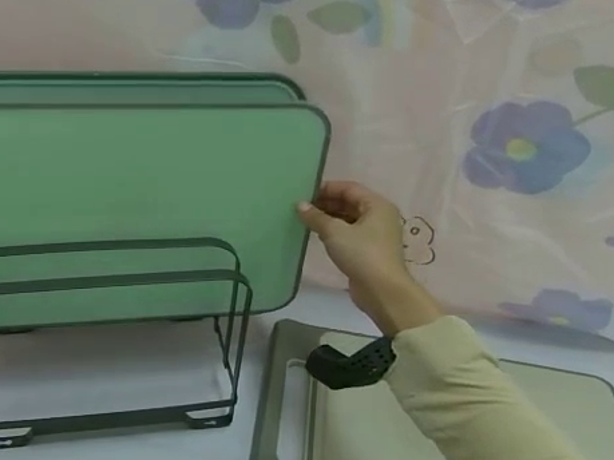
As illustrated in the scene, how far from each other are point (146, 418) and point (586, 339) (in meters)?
0.514

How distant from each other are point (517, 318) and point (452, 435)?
15.78 inches

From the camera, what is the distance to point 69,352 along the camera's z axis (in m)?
0.641

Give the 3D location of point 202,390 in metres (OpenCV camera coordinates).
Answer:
(-0.105, 0.179, 0.627)

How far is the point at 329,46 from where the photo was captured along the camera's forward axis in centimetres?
52.1

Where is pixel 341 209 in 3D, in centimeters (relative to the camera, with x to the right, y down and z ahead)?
(2.8, -2.0, 54.7)

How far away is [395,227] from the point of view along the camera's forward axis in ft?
1.619

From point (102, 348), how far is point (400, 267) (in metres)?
0.358

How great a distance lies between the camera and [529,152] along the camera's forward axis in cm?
57.2

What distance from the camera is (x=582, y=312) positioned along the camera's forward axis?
73.2 centimetres

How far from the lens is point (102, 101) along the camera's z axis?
47.5cm

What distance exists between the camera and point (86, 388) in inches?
24.00

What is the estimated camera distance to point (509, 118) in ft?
1.792

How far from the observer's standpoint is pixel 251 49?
0.525 metres

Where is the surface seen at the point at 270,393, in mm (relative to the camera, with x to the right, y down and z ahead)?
(-38, 178, 624)

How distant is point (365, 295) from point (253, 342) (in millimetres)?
274
